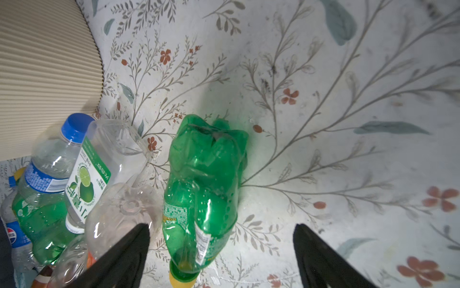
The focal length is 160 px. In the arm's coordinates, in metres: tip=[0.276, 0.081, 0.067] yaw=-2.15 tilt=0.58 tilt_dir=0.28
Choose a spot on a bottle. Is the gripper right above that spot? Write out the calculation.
Bottle: at (198, 240)
Where the gripper would land: (223, 228)
Offset right in the picture ≈ -0.017 m
Offset up in the picture ≈ -0.011 m
Picture right, in the arm's axes = (cos(yaw), sin(yaw)) = (cos(-2.15), sin(-2.15)) = (-0.547, -0.837)
Picture up, in the arm's axes = (-sin(yaw), cos(yaw)) = (0.837, -0.547)
Move = offset right · picture right + offset up · picture up = -0.017 · (-0.547, -0.837) + (-0.011) · (0.837, -0.547) = (0.000, 0.020) m
New position = tip + move = (0.276, 0.081) + (0.000, 0.020) = (0.276, 0.101) m
Distance to move = √(0.000² + 0.020²) = 0.02000 m
Lined up (within 0.02 m)? 0.02000 ≥ 0.02, so no
